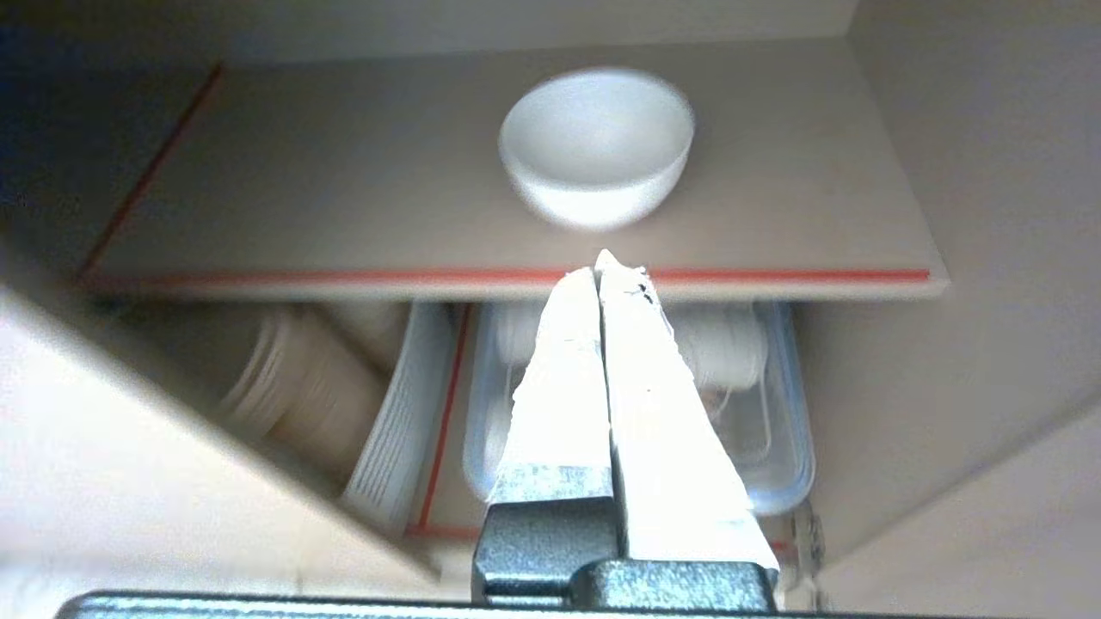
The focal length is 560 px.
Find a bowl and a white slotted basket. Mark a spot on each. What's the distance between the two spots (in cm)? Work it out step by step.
Bowl: pixel (594, 140), depth ≈ 40.2 cm
White slotted basket: pixel (380, 491), depth ≈ 56.0 cm
Gap in the image plane ≈ 36.8 cm
Depth gap = 56.0 - 40.2 = 15.8 cm
Total distance = √(gap in the image plane² + depth gap²) = √(36.8² + 15.8²) = 40.0 cm
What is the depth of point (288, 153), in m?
0.460
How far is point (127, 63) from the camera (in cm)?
52.0
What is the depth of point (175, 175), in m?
0.459
